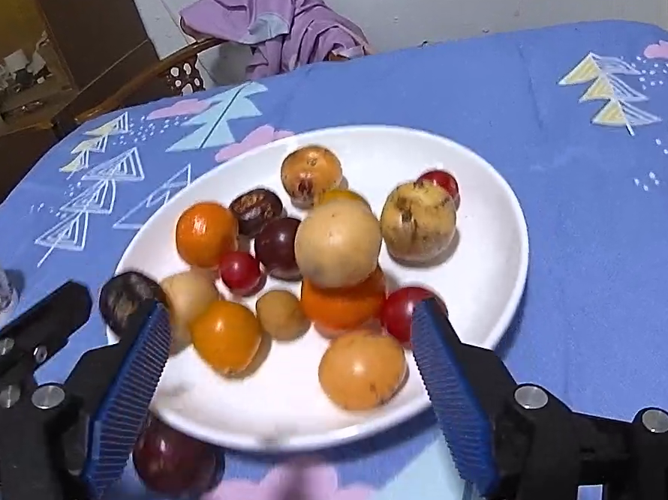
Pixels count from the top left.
the pale round fruit at (337, 244) real width (inches)	1.6
